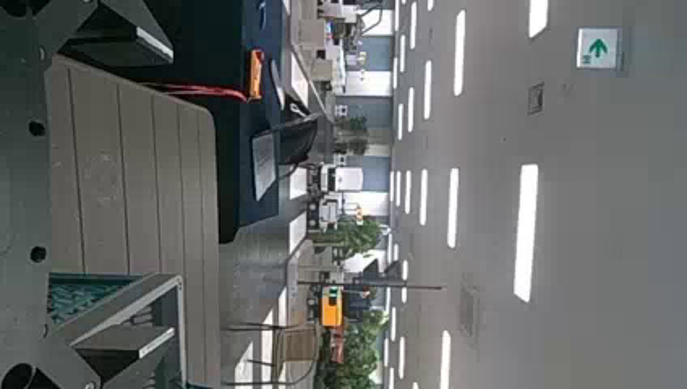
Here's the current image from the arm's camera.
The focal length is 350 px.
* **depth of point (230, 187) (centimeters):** 108.8
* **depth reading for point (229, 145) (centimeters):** 107.4
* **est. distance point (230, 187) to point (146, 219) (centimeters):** 52.1
